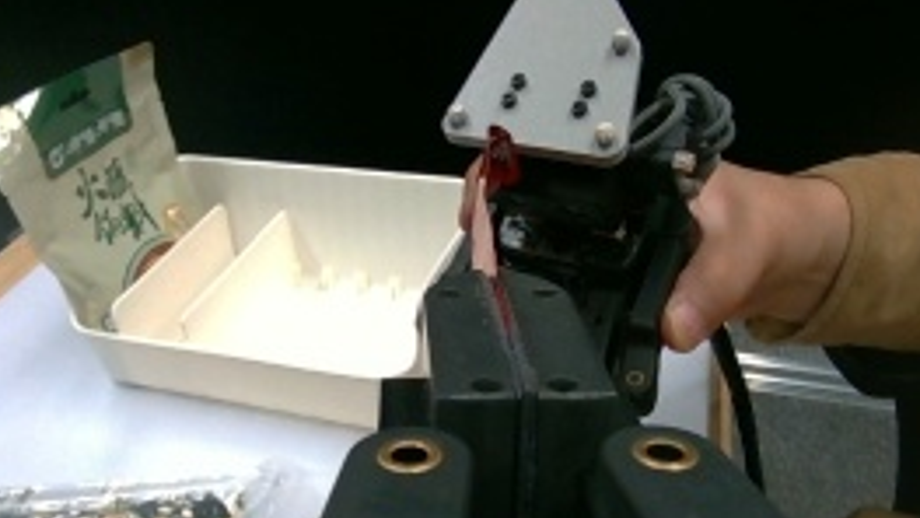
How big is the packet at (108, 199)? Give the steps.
True size ≈ 11.8 cm
Edge pixels: (51, 81), (142, 270)
Apparent size = √((142 - 51)² + (270 - 81)²) = 210 px
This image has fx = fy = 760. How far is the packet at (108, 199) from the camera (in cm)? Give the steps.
Depth = focal length × true size / apparent size = 760 × 11.8 / 210 = 42.7 cm
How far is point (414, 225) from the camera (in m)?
0.487
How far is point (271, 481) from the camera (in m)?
0.403
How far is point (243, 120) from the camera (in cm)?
93.5
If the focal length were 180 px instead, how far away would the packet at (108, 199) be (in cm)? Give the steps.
Depth = focal length × true size / apparent size = 180 × 11.8 / 210 = 10.1 cm
